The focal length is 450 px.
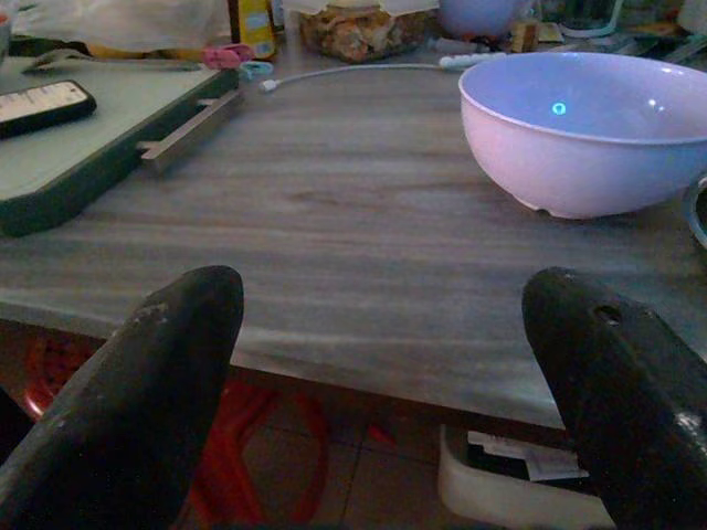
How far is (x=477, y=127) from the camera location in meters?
0.218

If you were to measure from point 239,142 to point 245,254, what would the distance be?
0.441 ft

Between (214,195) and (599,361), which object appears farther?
(214,195)

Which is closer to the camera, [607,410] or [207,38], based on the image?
[607,410]

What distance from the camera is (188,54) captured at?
0.445 meters

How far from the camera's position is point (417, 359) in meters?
0.172

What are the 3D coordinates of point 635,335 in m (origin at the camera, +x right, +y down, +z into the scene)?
(0.043, 0.011, 0.068)

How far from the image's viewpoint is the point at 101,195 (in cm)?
27.1

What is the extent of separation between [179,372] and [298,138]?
0.281m

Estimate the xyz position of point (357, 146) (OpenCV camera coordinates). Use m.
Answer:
(0.000, -0.083, 0.312)

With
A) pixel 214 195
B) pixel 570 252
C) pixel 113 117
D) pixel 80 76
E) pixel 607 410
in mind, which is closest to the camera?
pixel 607 410

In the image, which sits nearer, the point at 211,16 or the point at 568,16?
the point at 211,16

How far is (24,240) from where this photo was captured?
0.237 meters

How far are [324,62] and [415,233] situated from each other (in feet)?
1.051

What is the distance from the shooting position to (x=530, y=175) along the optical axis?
8.01 inches

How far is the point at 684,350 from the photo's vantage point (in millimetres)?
65

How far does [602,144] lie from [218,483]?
1.621 ft

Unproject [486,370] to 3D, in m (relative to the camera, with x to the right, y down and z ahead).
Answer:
(0.048, 0.039, 0.167)

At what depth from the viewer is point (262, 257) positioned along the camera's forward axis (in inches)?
8.65

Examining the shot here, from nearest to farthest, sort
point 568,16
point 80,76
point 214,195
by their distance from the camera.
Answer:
1. point 214,195
2. point 80,76
3. point 568,16

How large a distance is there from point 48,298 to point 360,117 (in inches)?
9.72

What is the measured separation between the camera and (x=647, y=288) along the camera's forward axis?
0.196 m

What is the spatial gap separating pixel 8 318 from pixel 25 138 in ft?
0.510
